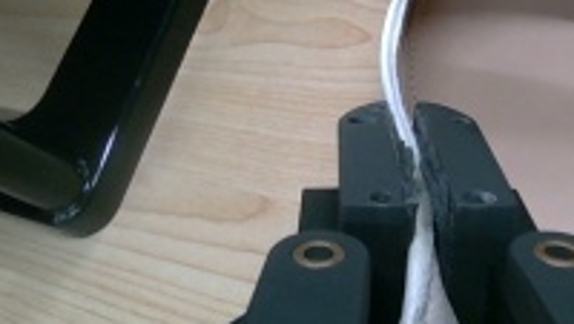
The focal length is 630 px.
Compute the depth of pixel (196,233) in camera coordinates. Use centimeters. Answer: It's roughly 18.6 centimeters from the lens.
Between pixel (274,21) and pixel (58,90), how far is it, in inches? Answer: Approximately 2.9 inches.
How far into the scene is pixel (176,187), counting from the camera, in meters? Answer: 0.195 meters, roughly.
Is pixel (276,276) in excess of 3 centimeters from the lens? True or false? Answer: true
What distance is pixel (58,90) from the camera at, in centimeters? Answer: Looks like 21.3 centimeters.
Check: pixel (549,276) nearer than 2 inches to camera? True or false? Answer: false
